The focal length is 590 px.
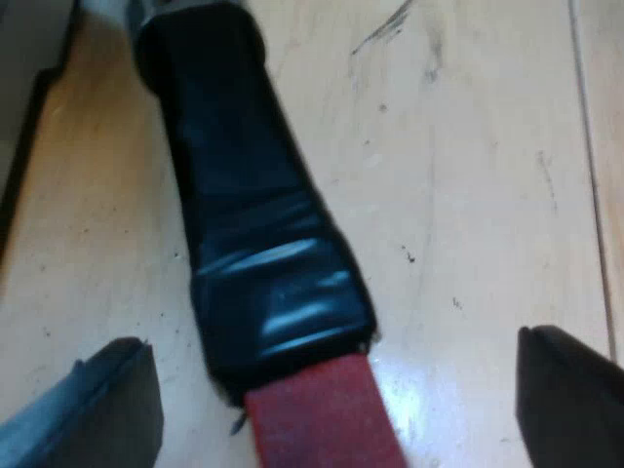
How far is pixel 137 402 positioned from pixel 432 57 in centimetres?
23.9

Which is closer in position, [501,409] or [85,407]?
[85,407]

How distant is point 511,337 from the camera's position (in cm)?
23.8

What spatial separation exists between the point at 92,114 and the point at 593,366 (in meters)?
0.251

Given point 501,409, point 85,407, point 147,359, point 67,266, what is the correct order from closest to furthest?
point 85,407 < point 147,359 < point 501,409 < point 67,266

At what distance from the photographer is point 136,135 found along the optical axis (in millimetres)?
275

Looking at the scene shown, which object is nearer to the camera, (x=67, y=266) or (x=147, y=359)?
(x=147, y=359)

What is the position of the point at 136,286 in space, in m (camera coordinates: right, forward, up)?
(-0.076, 0.246, -0.016)

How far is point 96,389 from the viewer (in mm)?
95

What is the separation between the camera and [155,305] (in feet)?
0.797

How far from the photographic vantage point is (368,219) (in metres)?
0.259

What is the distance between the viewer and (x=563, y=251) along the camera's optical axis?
25.3cm

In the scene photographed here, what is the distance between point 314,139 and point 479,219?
0.083m

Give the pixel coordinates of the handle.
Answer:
[253,195]

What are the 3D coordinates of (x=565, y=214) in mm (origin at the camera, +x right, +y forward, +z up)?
(107, 260, 15)

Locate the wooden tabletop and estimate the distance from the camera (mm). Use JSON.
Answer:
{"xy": [468, 175], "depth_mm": 267}

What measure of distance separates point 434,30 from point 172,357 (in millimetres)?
203

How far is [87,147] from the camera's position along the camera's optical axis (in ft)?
0.893

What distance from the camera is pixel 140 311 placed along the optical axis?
0.794ft
